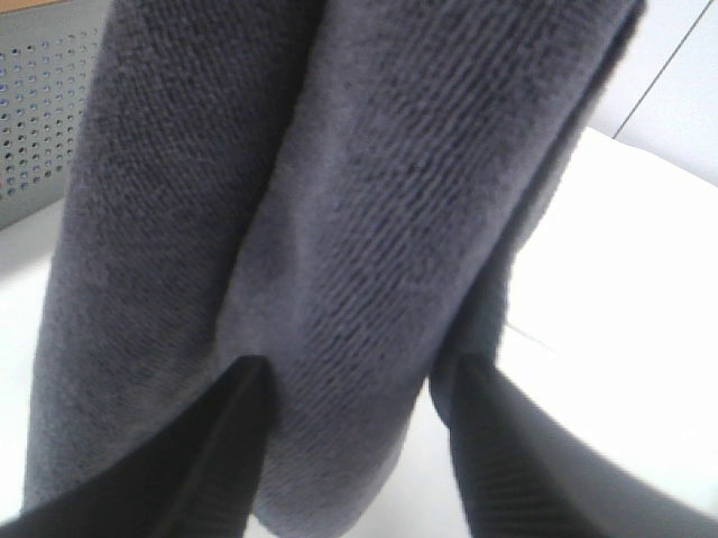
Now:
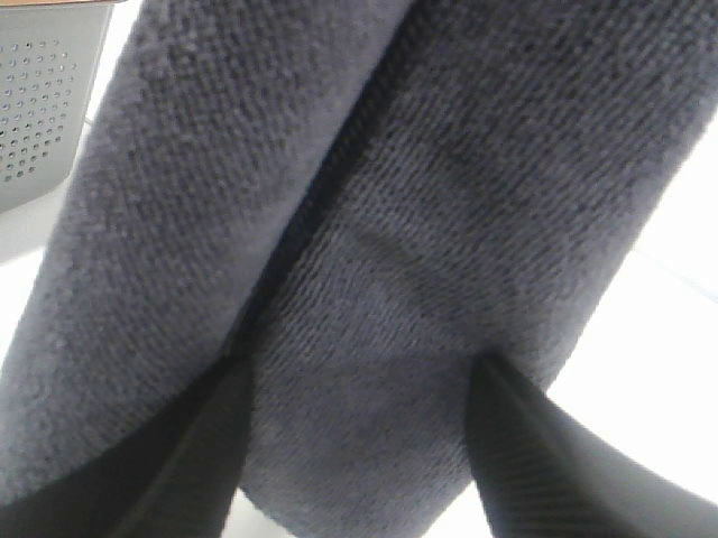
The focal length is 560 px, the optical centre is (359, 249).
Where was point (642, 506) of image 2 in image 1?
on the gripper
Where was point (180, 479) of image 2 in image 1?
on the gripper
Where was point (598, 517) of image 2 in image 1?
on the gripper
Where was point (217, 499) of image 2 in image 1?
on the gripper
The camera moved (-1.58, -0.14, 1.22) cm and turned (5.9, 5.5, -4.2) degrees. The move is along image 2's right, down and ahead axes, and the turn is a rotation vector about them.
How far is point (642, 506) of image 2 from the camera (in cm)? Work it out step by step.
Match in image 1: it moves with the camera, so can't triangulate
Depth by eye ≈ 6.7 cm
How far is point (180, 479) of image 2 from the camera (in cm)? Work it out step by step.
Match in image 1: it moves with the camera, so can't triangulate
Depth by eye ≈ 7.6 cm
